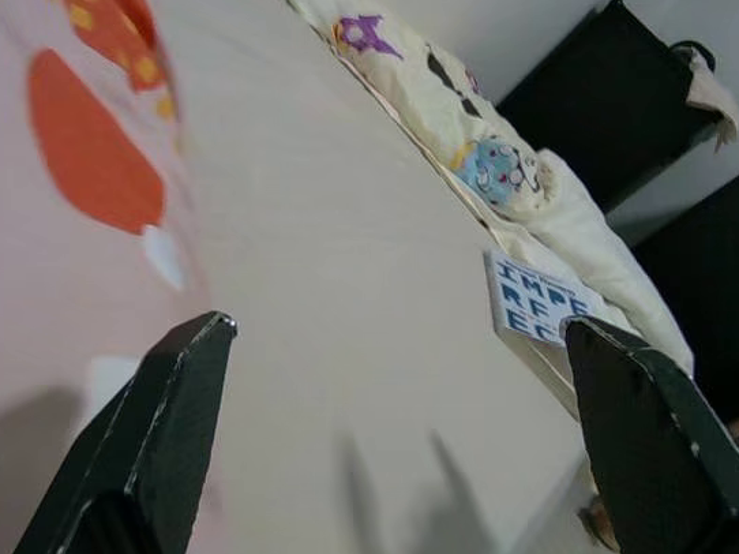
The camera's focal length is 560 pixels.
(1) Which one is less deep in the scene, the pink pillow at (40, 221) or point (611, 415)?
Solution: Point (611, 415).
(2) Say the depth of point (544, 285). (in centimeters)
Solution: 76.4 cm.
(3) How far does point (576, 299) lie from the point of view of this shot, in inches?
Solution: 30.7 in.
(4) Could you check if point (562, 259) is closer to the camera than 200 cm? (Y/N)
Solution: Y.
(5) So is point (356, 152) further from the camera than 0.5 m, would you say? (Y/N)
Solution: Y.
